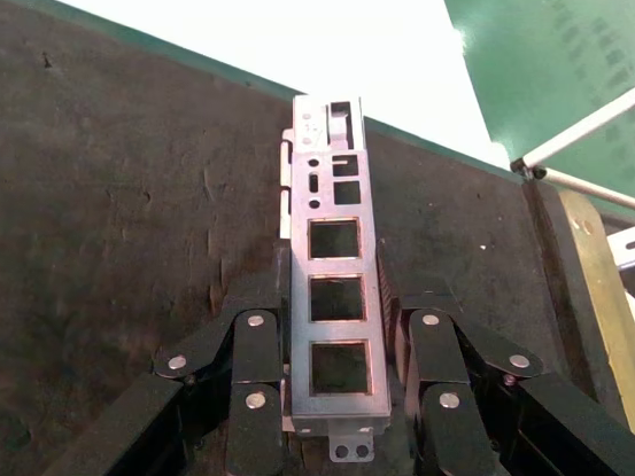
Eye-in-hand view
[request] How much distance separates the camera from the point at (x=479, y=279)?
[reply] 25.3 cm
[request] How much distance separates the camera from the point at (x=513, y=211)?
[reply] 28.6 cm
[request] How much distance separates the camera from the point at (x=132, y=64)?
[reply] 20.6 cm
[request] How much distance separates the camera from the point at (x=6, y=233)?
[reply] 15.9 cm
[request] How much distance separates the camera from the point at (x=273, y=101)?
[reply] 23.9 cm
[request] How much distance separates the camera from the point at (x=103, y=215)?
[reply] 17.8 cm
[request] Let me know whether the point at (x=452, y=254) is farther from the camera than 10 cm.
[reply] yes
